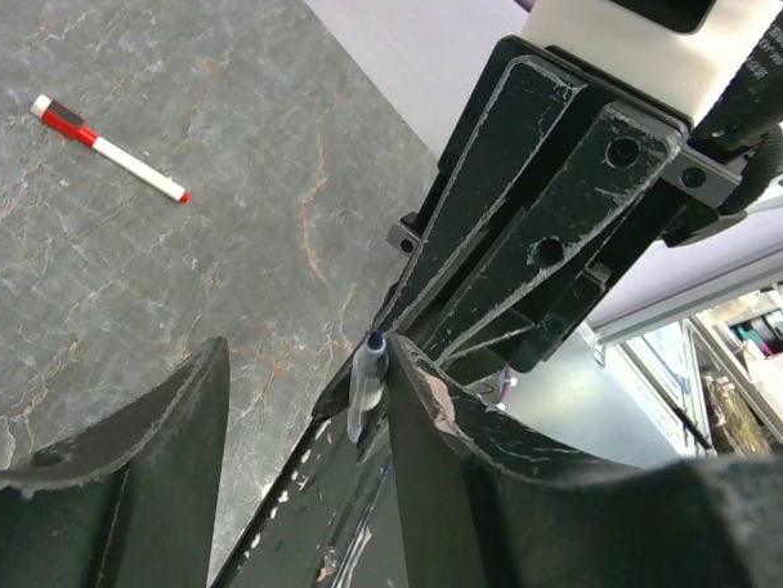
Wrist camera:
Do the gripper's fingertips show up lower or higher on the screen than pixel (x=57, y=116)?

Lower.

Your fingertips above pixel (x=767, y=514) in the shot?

Yes.

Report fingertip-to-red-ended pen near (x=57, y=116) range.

28.7 centimetres.

